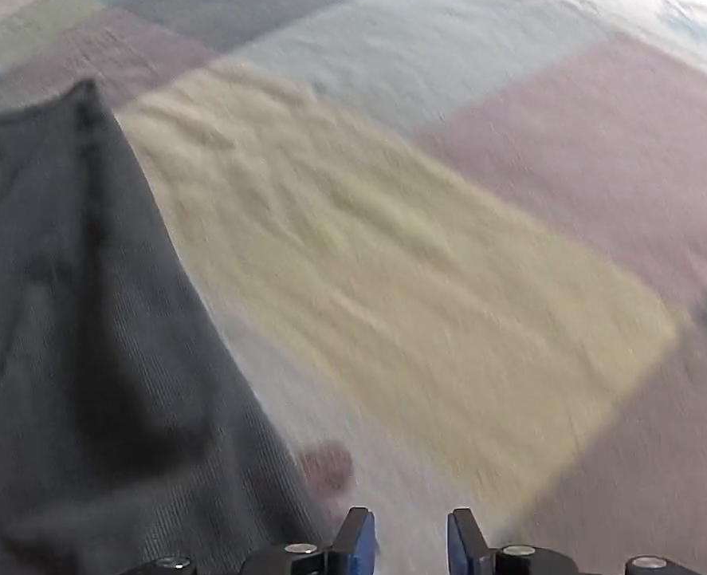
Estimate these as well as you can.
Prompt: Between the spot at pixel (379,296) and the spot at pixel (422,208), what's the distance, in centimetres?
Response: 5.5 cm

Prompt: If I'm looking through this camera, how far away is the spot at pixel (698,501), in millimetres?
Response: 168 mm

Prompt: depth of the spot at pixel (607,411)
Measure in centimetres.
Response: 19.4 cm

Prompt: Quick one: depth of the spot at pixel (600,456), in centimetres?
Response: 18.4 cm

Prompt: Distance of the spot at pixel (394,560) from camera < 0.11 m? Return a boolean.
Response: False

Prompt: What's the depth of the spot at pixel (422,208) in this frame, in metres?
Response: 0.271 m

